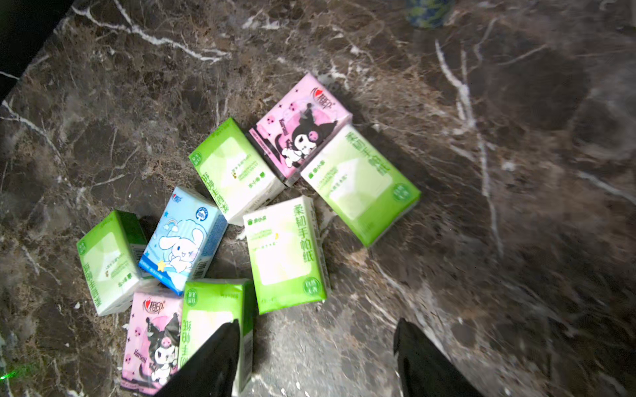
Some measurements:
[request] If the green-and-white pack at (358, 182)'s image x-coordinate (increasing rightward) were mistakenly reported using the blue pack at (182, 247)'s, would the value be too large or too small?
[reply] too small
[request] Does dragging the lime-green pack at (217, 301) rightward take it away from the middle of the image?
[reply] no
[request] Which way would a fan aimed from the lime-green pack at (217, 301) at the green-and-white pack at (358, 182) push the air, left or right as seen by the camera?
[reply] right
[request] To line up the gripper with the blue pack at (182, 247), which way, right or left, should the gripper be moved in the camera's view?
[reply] left
